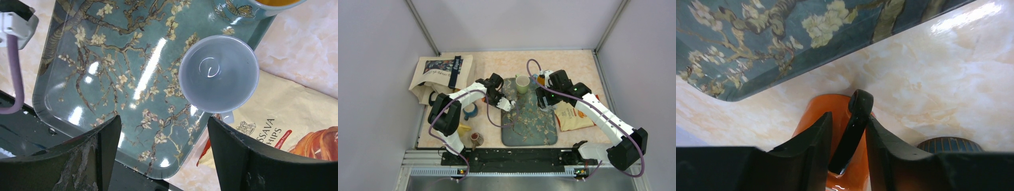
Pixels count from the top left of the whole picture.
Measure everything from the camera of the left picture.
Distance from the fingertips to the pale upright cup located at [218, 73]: 14 cm.
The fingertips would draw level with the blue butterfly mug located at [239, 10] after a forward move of 10 cm.
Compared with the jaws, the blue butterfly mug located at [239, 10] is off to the right.
